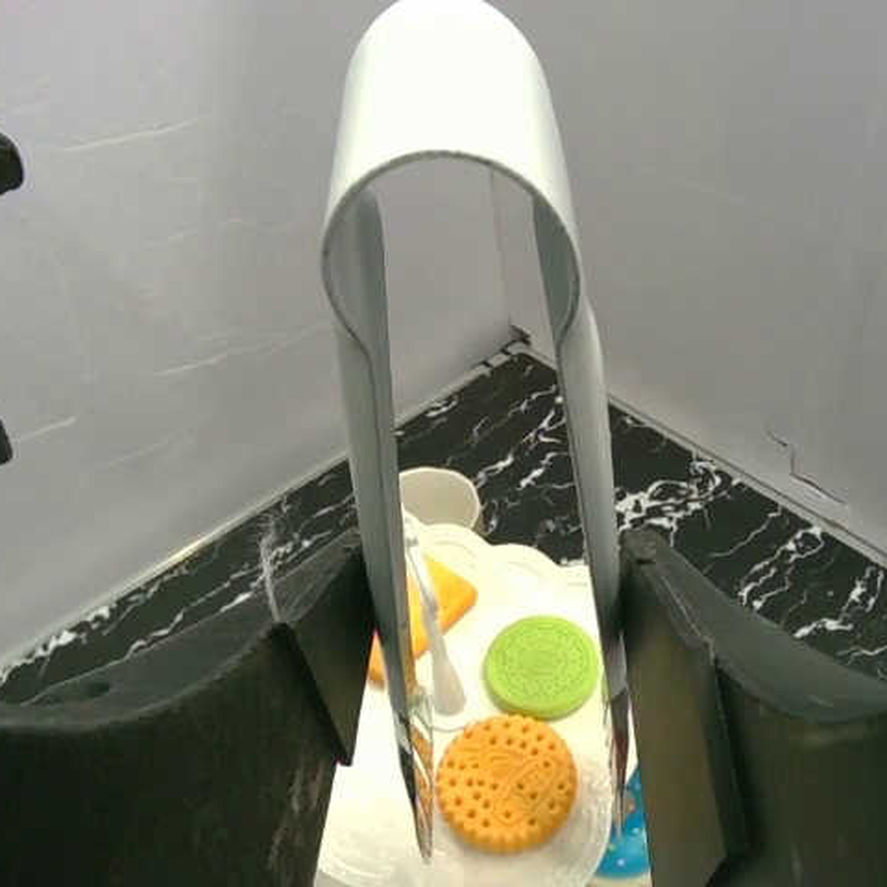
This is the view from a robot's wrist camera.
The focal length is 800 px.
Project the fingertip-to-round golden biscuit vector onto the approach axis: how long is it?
12 mm
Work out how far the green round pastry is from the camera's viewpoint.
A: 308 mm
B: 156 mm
A
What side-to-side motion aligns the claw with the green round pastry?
9 mm to the right
